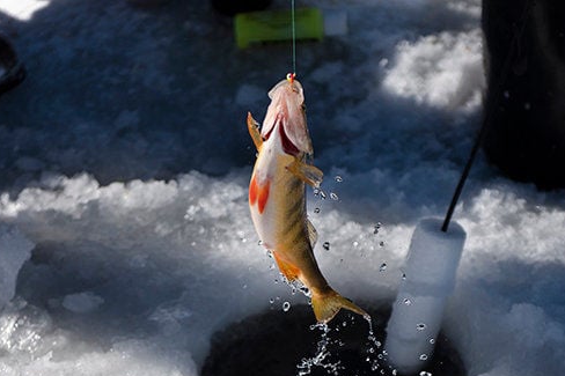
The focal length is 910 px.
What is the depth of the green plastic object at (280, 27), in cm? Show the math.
Edges: (233, 32), (324, 21)
True span ≈ 29.6 cm
Apparent span = √((324 − 233)² + (32 − 21)²) = 92 px
Depth = focal length × true span ÷ apparent span = 910 × 29.6 ÷ 92 = 292.8 cm
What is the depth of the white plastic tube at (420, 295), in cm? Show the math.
Edges: (442, 221), (401, 372)
True span ≈ 31.8 cm
Apparent span = √((442 − 401)² + (372 − 221)²) = 156 px
Depth = focal length × true span ÷ apparent span = 910 × 31.8 ÷ 156 = 185.5 cm
